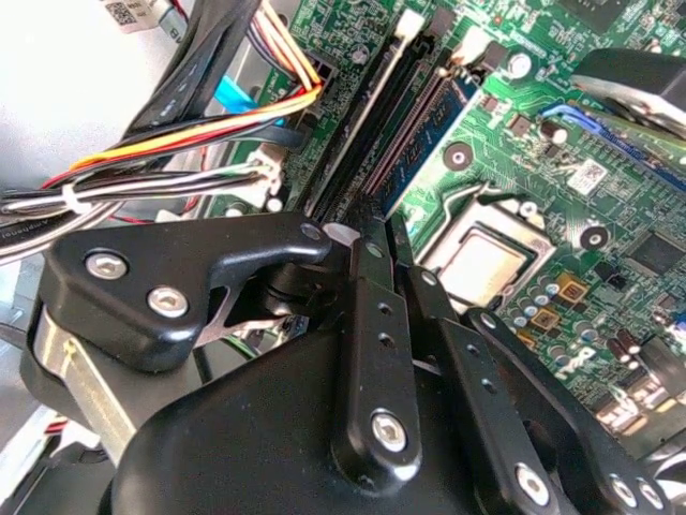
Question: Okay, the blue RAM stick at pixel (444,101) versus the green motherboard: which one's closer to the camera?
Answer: the blue RAM stick

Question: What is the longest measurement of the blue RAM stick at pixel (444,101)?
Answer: 53 millimetres

